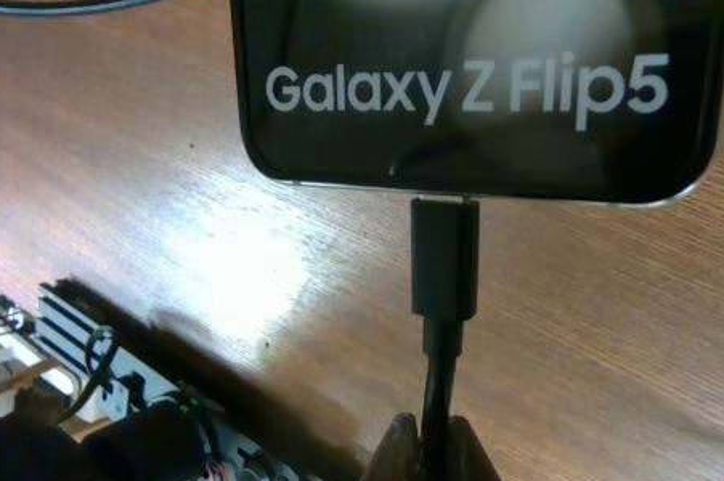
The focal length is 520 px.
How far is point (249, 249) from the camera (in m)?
0.362
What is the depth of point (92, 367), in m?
0.421
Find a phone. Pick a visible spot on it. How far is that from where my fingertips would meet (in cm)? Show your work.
Where the fingertips would meet: pixel (437, 439), depth ≈ 9.5 cm
Phone: pixel (469, 79), depth ≈ 7.0 cm
Forward = object depth - fingertip depth = 7.0 - 9.5 = -2.5 cm
Right of the fingertips ≈ 0.4 cm
Down from the fingertips ≈ -5.8 cm
Distance = √(forward² + right² + down²) = √((-2.5)² + 0.4² + (-5.8)²) = 6.3 cm
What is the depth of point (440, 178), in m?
0.075
